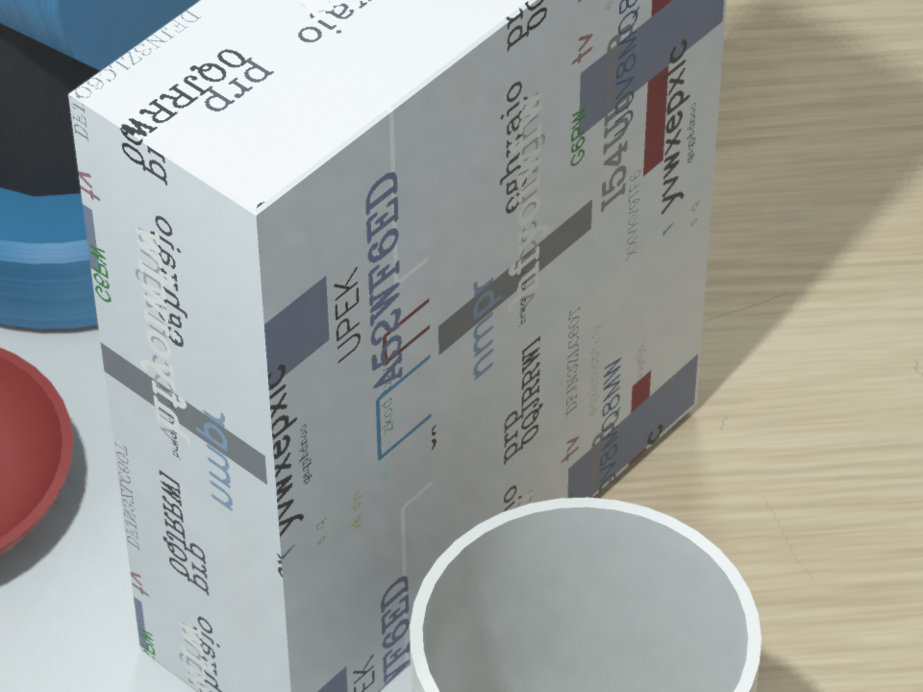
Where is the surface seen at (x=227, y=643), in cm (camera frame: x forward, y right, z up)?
(80.8, -5.9, -7.5)

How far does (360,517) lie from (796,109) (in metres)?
0.273

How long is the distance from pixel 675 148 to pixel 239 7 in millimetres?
143

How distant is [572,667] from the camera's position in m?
0.821

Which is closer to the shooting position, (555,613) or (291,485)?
(291,485)

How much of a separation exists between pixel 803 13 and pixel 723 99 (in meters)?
0.048

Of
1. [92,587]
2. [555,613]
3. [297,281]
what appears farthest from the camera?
[92,587]

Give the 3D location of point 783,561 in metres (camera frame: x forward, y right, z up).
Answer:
(0.871, 0.087, -0.059)

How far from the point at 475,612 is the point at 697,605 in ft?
0.179

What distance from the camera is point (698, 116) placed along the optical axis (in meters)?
0.814

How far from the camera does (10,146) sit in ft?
2.960

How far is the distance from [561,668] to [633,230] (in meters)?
0.114

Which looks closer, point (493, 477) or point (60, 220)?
point (493, 477)

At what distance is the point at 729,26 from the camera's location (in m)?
1.018

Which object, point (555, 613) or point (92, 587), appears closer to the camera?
point (555, 613)

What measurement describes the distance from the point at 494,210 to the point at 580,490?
14.0cm

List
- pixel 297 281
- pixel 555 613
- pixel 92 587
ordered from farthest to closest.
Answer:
pixel 92 587 → pixel 555 613 → pixel 297 281

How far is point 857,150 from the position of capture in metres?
0.980

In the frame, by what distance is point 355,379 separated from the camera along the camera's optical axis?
744 millimetres

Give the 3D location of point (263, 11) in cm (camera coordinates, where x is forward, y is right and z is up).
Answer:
(71.8, -4.4, 7.5)

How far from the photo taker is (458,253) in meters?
0.752

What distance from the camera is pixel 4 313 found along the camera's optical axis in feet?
3.016

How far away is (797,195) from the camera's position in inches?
38.05
